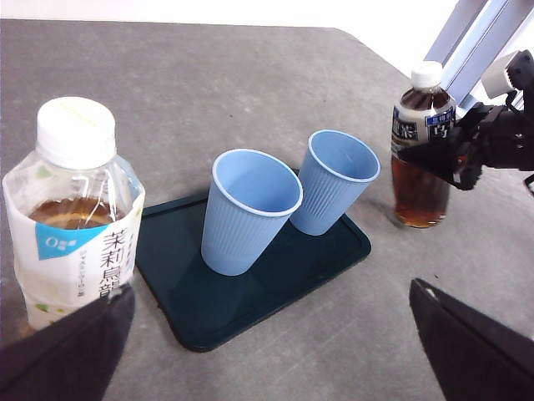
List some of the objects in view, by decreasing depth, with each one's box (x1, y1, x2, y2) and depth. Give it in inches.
light blue cup: [290, 129, 380, 236]; 17.9 in
clear tea bottle: [391, 62, 456, 228]; 16.4 in
light blue cup: [201, 149, 303, 276]; 15.0 in
dark green tray: [136, 194, 371, 352]; 13.8 in
clear tea bottle: [3, 97, 144, 329]; 6.8 in

